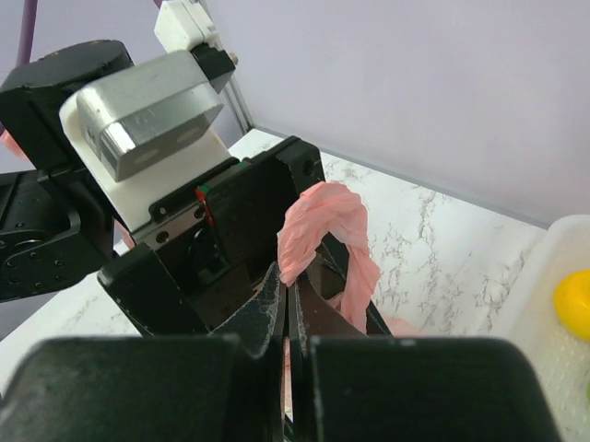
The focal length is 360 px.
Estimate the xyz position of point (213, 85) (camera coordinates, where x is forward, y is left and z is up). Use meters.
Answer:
(0.134, 0.030, 0.051)

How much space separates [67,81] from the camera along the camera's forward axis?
162 millimetres

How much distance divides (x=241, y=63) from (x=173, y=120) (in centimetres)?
72.5

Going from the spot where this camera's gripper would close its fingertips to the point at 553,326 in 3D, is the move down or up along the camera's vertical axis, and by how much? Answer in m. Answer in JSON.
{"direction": "down", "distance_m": 0.103}

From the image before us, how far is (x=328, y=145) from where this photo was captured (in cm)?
76.8

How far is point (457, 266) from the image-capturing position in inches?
20.23

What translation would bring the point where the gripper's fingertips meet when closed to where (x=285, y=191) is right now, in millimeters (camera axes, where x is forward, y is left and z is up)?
(37, 2, 37)

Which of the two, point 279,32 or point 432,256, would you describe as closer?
point 432,256

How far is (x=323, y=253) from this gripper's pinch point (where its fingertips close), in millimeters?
41

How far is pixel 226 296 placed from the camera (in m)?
0.190

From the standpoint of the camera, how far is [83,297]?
671mm

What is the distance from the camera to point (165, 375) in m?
0.032

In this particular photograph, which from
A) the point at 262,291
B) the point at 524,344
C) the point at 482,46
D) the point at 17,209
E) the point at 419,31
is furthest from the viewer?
the point at 419,31

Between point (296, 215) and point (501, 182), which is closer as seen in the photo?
point (296, 215)

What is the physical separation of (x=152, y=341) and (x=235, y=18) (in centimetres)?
77.2

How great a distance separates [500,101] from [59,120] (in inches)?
19.05

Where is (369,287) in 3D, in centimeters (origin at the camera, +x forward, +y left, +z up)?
(16.6, -3.5, -3.0)

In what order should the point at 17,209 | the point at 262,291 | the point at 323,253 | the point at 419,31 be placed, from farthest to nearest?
1. the point at 419,31
2. the point at 17,209
3. the point at 323,253
4. the point at 262,291

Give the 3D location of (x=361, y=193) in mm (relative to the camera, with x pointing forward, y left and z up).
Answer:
(658, -125, 51)

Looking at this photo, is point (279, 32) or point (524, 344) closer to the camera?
point (524, 344)

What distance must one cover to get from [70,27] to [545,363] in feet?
2.784

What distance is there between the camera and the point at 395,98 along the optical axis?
22.23 inches

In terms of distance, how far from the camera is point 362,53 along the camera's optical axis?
1.794 ft

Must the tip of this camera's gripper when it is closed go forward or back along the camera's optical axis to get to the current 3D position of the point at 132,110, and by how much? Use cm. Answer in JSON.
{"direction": "back", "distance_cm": 3.3}

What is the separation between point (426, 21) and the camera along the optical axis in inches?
17.66

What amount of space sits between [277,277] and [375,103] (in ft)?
1.773

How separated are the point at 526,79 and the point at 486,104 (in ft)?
0.191
